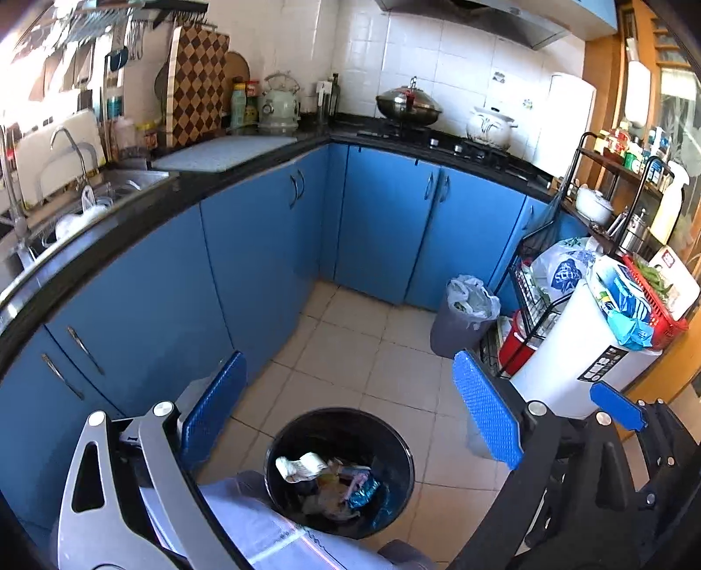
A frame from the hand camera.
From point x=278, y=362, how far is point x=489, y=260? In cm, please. 100.7
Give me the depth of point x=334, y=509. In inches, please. 15.4
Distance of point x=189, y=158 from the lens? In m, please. 0.560
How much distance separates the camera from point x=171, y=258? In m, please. 0.421
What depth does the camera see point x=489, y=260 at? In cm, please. 109.2
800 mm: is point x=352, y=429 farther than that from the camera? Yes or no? no
